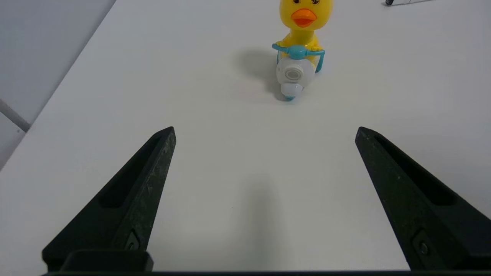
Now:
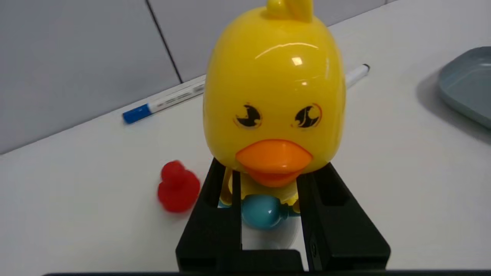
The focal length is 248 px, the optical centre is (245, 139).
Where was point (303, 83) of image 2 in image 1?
out of view
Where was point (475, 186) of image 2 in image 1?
out of view
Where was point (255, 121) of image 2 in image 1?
moved
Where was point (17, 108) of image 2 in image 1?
out of view
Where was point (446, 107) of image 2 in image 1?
out of view
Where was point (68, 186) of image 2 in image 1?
[225, 0]
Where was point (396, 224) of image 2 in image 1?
[453, 58]
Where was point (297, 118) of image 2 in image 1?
moved
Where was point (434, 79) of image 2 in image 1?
out of view
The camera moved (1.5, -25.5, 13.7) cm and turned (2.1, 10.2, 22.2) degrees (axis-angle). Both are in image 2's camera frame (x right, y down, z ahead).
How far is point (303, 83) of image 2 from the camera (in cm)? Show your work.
In image 1: out of view, so can't triangulate
Depth by eye ≈ 6.8 cm
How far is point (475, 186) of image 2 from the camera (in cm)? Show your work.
In image 1: out of view, so can't triangulate
Depth by eye ≈ 23.6 cm
